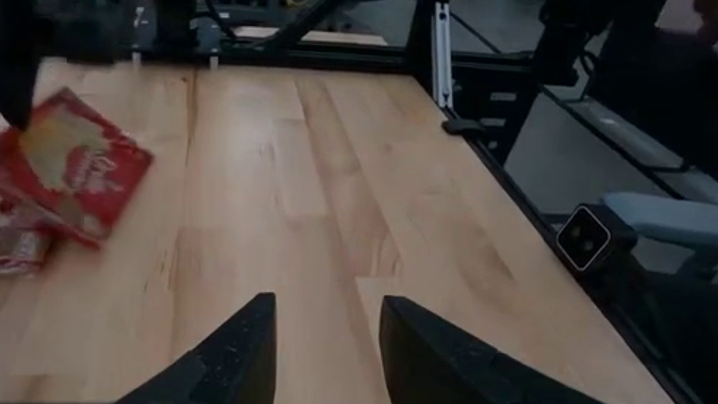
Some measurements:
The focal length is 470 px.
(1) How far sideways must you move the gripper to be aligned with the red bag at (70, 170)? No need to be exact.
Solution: 186 mm left.
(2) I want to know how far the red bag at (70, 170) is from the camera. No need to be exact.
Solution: Approximately 372 mm.
